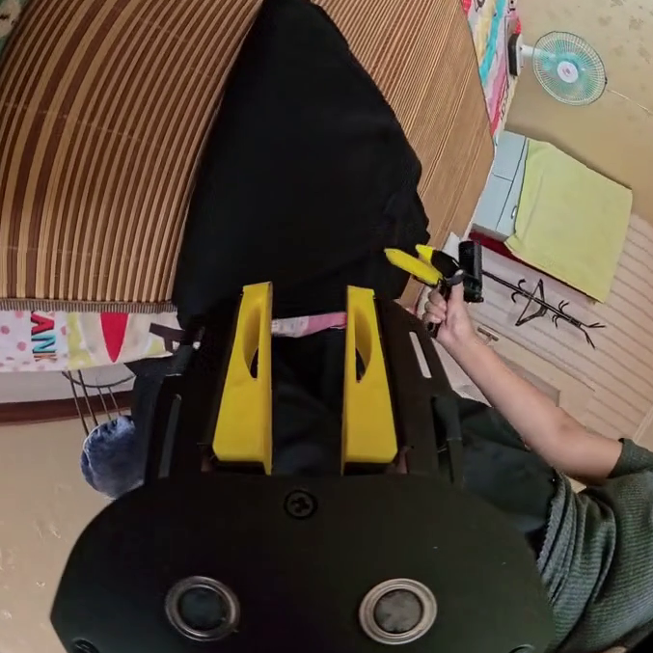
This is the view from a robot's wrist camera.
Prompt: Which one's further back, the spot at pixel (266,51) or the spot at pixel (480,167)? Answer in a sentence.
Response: Of the spot at pixel (266,51) and the spot at pixel (480,167), the one farther from the camera is the spot at pixel (480,167).

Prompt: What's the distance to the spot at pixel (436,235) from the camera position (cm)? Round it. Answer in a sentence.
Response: The distance from the camera to the spot at pixel (436,235) is 80 centimetres.

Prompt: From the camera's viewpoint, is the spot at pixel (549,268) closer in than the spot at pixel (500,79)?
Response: no

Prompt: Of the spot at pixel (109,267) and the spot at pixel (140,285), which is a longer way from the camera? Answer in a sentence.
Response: When the spot at pixel (109,267) and the spot at pixel (140,285) are compared by camera distance, the farther is the spot at pixel (140,285).

